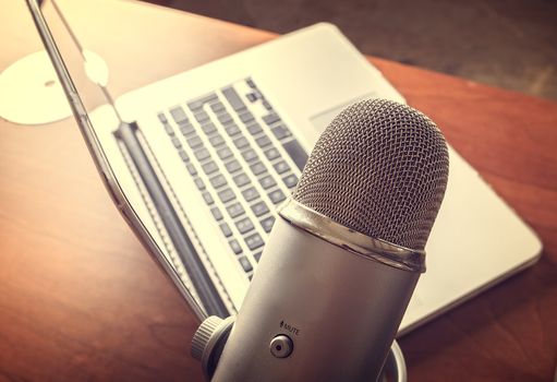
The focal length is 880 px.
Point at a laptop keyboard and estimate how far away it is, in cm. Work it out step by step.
Location: (237, 162)
Edges: (217, 92), (250, 277)
Size in the image = √((250 − 217)² + (277 − 92)²) = 188 px
Real size ≈ 18.6 cm
Depth = focal length × real size ÷ size in the image = 880 × 18.6 ÷ 188 = 87.1 cm
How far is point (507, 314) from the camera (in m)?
0.809
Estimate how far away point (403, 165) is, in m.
0.570
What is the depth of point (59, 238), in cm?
86.7
